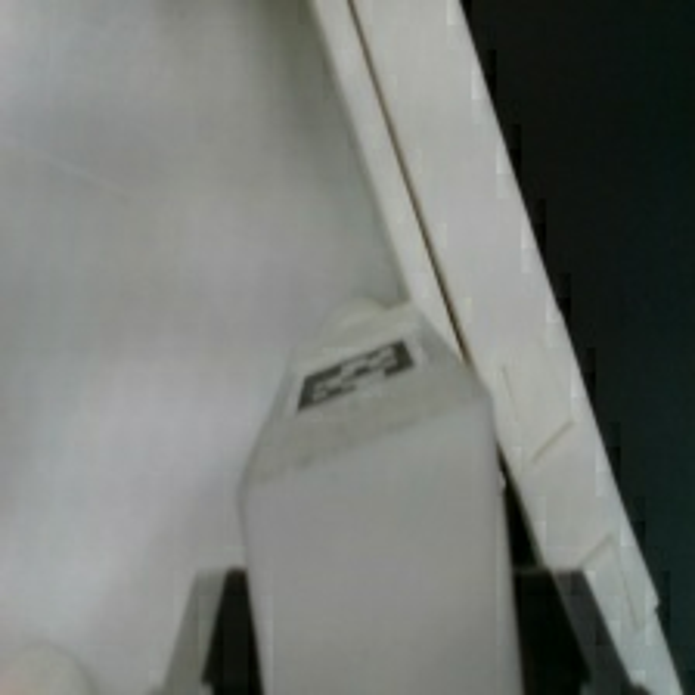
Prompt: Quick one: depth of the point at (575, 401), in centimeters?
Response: The depth is 12.2 cm.

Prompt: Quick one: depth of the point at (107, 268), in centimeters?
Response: It's roughly 15.1 cm from the lens.

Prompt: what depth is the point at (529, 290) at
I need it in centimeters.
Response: The point at (529, 290) sits about 12.0 cm away.

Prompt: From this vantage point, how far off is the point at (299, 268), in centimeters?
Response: It's 14.9 cm away.

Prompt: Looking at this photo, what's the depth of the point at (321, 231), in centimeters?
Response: Depth: 14.8 cm.

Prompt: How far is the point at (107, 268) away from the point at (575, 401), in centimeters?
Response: approx 13.6 cm

